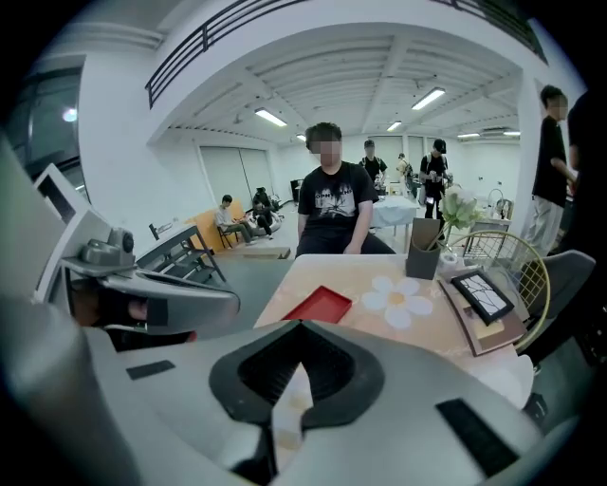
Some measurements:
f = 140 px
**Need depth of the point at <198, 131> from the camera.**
Approx. 213.5 cm

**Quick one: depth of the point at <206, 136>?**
Approx. 233.7 cm

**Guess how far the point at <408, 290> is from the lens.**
Approx. 32.4 cm

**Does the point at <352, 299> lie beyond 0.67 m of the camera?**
No

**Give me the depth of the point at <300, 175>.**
Approx. 511.6 cm

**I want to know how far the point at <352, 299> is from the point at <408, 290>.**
Approx. 15.6 cm

